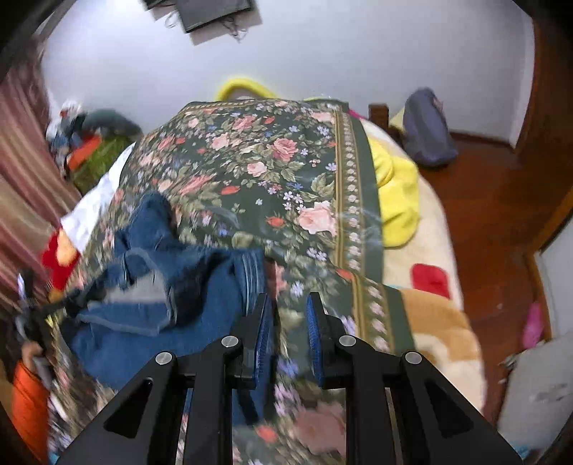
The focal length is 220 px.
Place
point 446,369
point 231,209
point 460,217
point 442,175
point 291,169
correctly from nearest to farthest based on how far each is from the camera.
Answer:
point 446,369 < point 231,209 < point 291,169 < point 460,217 < point 442,175

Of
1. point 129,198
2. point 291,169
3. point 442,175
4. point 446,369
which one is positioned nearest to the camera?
point 446,369

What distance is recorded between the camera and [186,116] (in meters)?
0.540

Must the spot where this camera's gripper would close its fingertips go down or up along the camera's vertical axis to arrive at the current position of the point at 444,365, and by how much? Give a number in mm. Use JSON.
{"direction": "down", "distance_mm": 89}

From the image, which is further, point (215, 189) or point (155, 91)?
point (155, 91)

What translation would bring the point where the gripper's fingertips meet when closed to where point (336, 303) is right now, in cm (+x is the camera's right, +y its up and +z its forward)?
(4.3, -2.1, 6.8)

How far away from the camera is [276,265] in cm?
23.1

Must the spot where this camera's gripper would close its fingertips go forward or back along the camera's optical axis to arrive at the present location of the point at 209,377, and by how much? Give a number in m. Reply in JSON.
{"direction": "back", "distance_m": 0.073}

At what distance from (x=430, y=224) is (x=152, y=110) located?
1.714m

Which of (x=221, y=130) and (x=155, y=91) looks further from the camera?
(x=155, y=91)

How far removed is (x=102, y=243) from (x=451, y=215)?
1345mm

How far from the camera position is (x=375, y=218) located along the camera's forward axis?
277mm

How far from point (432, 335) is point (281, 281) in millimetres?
173

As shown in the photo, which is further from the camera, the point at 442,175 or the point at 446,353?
the point at 442,175

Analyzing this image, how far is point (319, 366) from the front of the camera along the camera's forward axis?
2.72 inches

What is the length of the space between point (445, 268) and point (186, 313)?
0.369m

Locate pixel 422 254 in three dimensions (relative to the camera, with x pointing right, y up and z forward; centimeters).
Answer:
(20.2, -2.0, 29.1)

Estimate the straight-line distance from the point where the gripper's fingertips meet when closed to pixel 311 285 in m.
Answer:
0.085

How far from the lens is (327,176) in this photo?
0.333 meters

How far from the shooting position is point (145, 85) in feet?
3.146

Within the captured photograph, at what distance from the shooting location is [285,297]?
0.214 m

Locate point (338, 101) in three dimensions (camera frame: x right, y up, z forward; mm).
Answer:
(145, 411, 540)

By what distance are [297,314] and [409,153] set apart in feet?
4.146

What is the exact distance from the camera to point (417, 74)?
85.7cm

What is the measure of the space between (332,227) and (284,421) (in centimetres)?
24.0

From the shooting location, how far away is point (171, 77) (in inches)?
37.65

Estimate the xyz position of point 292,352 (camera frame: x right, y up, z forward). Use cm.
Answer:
(0.3, -10.7, 19.2)
